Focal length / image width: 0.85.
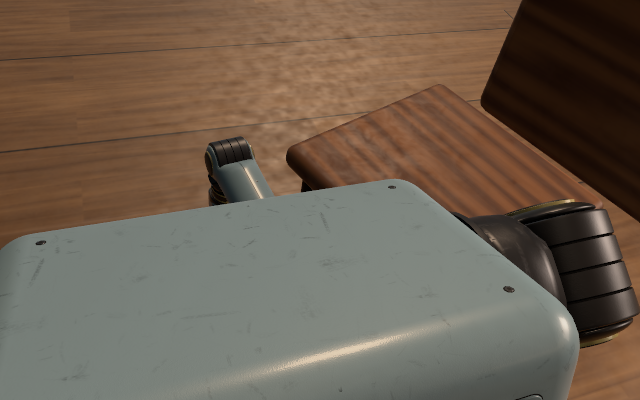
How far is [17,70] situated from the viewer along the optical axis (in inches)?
73.90

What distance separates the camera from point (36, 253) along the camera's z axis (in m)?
0.321

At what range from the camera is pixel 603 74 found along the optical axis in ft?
2.339

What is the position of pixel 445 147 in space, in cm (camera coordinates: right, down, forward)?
(25.0, -10.5, 109.3)

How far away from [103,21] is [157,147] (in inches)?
30.26

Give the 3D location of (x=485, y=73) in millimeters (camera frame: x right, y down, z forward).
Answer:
(681, -521, 2261)

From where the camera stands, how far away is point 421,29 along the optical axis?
243.9 cm

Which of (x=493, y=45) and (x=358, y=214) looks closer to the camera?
(x=358, y=214)

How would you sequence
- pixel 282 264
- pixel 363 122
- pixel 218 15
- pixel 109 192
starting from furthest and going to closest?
pixel 218 15, pixel 109 192, pixel 363 122, pixel 282 264

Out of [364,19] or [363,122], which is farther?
[364,19]

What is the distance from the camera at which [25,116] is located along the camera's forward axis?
172.9 cm

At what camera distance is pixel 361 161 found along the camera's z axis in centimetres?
103.2

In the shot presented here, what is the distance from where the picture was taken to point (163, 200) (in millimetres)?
1571

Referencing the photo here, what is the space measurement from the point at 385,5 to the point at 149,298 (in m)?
2.488

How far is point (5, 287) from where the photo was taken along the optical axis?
292 mm

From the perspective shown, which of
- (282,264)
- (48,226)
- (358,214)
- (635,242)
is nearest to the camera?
(282,264)

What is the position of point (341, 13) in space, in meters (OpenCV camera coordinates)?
(0.096, -0.829, 2.441)

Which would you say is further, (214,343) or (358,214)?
(358,214)

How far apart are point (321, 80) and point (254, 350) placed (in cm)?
189.9

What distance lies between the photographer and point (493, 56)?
2.362 meters

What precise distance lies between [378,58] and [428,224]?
1975mm

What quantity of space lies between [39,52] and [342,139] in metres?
1.434

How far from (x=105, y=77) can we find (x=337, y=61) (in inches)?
34.11
